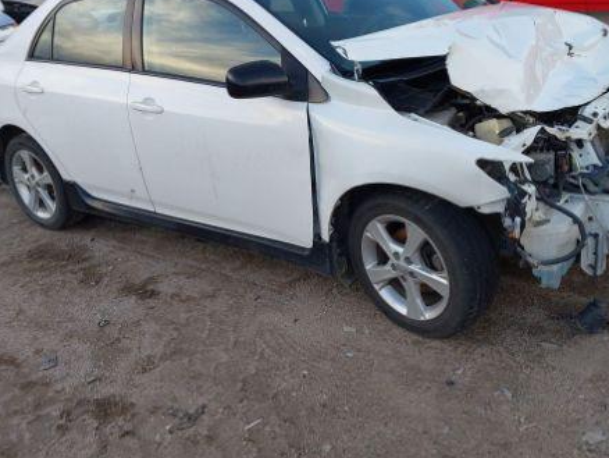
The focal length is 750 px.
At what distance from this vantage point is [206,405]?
325 centimetres

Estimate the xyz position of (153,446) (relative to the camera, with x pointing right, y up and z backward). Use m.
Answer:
(-0.61, -0.87, -3.05)

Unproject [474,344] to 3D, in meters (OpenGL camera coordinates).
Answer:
(0.76, -0.52, -3.38)

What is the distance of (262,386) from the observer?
3315 millimetres

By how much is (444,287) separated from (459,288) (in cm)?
10

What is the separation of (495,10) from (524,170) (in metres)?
1.58

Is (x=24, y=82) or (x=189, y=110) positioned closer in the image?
(x=189, y=110)

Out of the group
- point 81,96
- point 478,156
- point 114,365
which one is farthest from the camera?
point 81,96

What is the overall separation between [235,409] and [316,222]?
917mm

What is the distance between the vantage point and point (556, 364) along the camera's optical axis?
3179mm

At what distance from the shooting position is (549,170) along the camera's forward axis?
9.89 feet

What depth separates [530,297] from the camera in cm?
367

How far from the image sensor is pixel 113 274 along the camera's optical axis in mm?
4513

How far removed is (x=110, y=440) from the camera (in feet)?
10.2

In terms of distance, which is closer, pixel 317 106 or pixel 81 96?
pixel 317 106

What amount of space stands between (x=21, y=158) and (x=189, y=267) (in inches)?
62.7

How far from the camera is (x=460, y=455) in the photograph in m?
2.78

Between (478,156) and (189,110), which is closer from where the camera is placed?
(478,156)

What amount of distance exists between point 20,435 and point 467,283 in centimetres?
199

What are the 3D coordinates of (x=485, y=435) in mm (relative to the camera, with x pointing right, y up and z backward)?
(686, -776, -2864)

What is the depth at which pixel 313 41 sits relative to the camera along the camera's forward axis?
351 cm

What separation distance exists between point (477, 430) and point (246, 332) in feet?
4.22

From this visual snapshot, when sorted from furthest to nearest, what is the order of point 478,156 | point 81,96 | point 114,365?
point 81,96 → point 114,365 → point 478,156
